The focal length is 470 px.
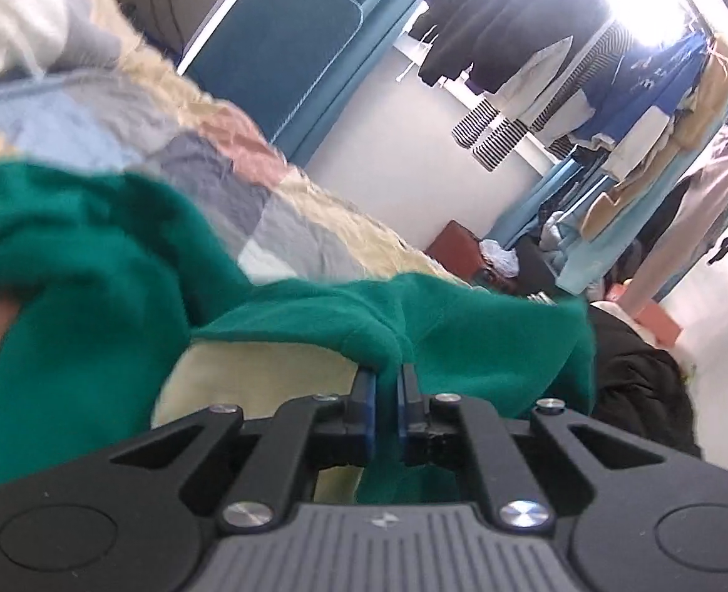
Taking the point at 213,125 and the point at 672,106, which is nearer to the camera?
the point at 213,125

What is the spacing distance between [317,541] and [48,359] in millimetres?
278

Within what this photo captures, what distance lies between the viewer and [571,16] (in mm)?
1425

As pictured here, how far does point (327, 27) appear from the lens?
1396mm

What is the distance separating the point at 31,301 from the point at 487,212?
289.8 cm

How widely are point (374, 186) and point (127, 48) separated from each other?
2.211 m

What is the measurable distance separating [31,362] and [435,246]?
2832mm

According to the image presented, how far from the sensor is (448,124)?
8.705ft

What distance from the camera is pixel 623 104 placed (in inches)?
59.43

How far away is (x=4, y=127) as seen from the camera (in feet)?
1.277

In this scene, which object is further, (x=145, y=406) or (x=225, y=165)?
(x=225, y=165)

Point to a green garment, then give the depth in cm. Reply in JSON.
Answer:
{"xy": [94, 262], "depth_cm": 30.3}

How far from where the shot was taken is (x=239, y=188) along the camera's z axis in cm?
68.5

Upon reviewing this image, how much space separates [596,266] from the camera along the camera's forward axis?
72.39 inches

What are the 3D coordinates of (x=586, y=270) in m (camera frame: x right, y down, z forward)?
(0.952, -0.102, 1.853)

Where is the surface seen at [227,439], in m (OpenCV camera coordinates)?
(-0.028, 0.029, 0.089)

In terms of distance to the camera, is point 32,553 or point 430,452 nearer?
point 32,553

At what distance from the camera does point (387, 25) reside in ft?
7.368
